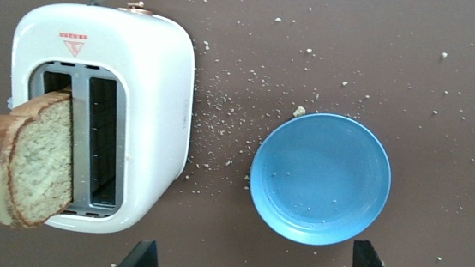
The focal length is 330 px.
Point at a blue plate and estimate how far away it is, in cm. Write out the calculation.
Location: (321, 173)
Edge pixels: (250, 179), (390, 179)
Span in the image = 390 - 250 = 140 px
True span ~ 19.6 cm
Distance from the camera = focal length * true span / span in the image = 330 * 19.6 / 140 = 46.2 cm
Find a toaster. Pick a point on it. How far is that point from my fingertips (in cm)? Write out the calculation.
Where the fingertips would meet: pixel (256, 247), depth ~ 16.4 cm
Toaster: pixel (124, 60), depth ~ 29.1 cm
Ahead = object depth - fingertip depth = 29.1 - 16.4 = 12.7 cm
Right of the fingertips ~ -12.4 cm
Down from the fingertips ~ -11.6 cm
Total distance = sqrt(ahead**2 + right**2 + down**2) = sqrt(12.7**2 + (-12.4)**2 + (-11.6)**2) = 21.2 cm
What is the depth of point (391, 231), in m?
0.513
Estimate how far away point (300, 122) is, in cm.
45.1
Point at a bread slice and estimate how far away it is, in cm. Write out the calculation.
Location: (37, 130)
Edge pixels: (36, 97), (36, 225)
Span in the image = 225 - 97 = 128 px
True span ~ 10.8 cm
Distance from the camera = focal length * true span / span in the image = 330 * 10.8 / 128 = 27.8 cm
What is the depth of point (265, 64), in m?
0.452
